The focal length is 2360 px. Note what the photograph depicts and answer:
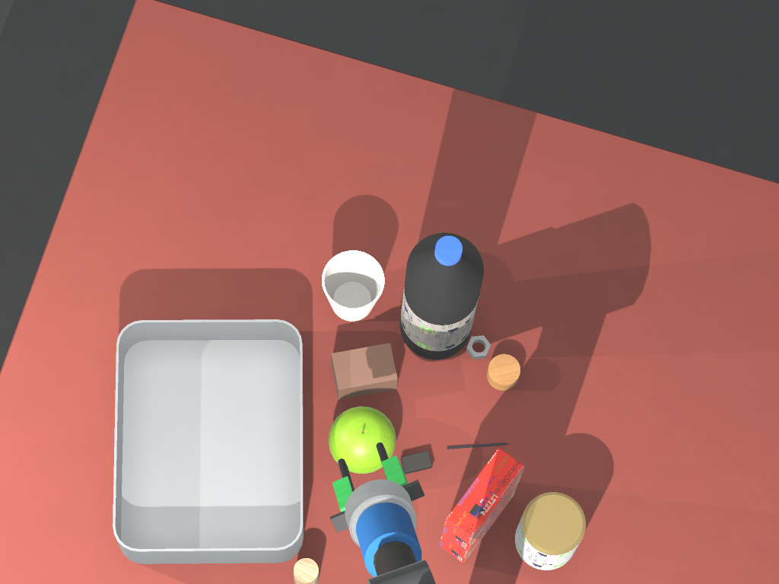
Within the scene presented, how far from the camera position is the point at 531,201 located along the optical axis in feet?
9.664

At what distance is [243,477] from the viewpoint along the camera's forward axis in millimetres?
2832

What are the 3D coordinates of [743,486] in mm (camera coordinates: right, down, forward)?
(428, 235, 2850)

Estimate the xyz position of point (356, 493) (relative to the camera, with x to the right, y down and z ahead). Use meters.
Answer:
(-0.035, 0.214, 2.500)

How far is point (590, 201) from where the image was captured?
2.948 meters

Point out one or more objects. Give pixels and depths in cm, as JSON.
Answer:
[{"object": "block", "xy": [364, 371], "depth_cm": 282.7}, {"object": "box", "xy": [481, 505], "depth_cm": 266.4}]

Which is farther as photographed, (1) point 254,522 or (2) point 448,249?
(1) point 254,522

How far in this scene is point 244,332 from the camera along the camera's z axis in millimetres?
2849

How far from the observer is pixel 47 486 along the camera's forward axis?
9.270 ft

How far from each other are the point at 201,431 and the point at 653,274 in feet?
1.938

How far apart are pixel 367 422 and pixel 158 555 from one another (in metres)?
0.289

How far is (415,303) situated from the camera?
270.0 cm

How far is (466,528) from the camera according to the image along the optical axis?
265.6cm

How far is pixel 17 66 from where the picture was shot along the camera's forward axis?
12.383 feet

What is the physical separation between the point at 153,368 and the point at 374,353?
272mm

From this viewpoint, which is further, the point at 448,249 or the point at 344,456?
the point at 344,456

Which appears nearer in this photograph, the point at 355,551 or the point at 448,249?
the point at 448,249

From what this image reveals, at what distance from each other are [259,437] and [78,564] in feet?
0.860
